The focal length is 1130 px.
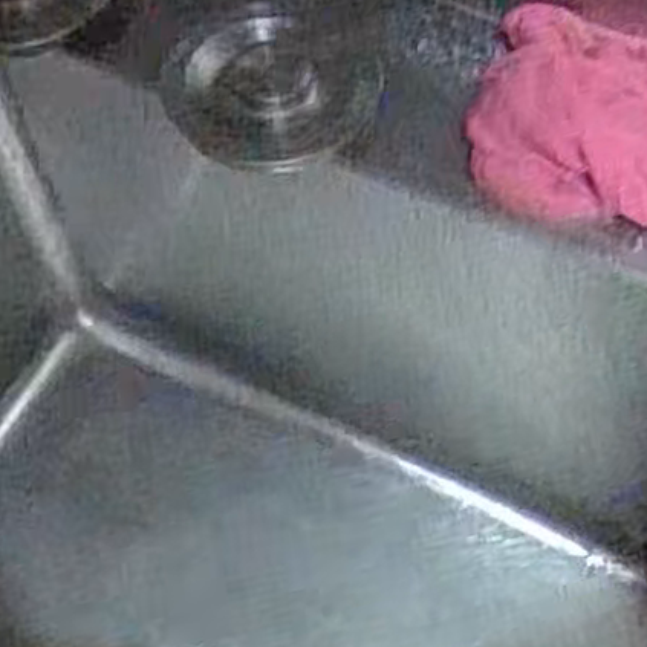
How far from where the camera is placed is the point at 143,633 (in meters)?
0.590

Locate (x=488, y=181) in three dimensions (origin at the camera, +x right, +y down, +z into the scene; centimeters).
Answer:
(6.2, -5.3, 42.1)

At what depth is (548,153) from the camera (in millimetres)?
404

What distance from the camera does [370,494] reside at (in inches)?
24.11

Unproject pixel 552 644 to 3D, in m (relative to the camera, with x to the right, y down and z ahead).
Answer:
(0.118, 0.165, 0.566)

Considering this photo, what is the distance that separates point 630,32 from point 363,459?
0.281 meters

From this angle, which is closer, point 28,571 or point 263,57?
point 263,57

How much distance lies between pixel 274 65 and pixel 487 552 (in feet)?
0.941

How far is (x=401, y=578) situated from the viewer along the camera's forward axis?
59.1 cm

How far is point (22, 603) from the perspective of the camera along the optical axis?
0.596m

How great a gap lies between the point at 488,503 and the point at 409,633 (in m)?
0.082

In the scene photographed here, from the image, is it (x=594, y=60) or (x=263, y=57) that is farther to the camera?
(x=263, y=57)

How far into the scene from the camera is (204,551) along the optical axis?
611mm

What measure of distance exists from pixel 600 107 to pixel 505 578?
281mm

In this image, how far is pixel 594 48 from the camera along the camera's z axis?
406mm

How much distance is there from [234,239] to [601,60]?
29.2 centimetres

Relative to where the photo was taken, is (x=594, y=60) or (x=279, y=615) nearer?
(x=594, y=60)

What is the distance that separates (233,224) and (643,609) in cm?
30.6

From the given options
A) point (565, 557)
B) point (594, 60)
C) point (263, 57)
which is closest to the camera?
point (594, 60)

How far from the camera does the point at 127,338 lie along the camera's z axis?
656mm

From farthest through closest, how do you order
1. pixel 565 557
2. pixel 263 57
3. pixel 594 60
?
1. pixel 565 557
2. pixel 263 57
3. pixel 594 60

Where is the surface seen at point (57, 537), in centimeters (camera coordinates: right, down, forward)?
(-14.4, 11.6, 61.5)

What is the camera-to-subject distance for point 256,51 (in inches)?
17.67
